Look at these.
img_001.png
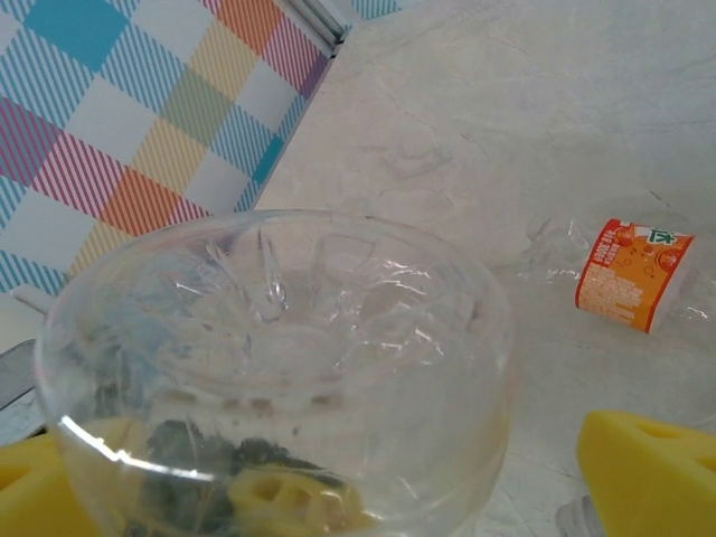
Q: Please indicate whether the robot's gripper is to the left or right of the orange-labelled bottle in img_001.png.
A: left
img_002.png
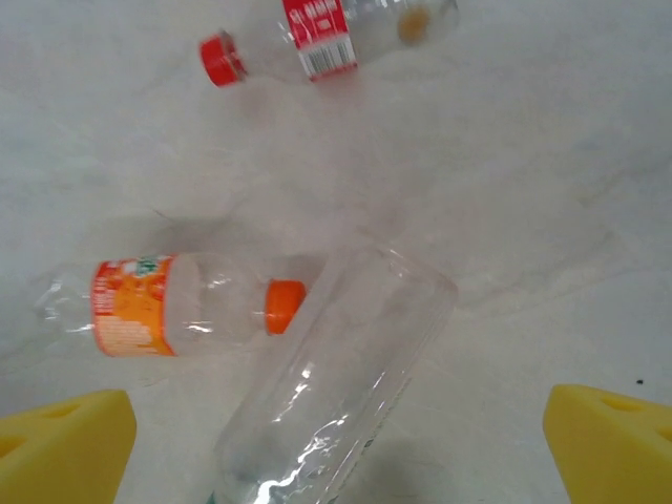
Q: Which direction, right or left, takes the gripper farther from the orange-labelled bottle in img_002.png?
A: right
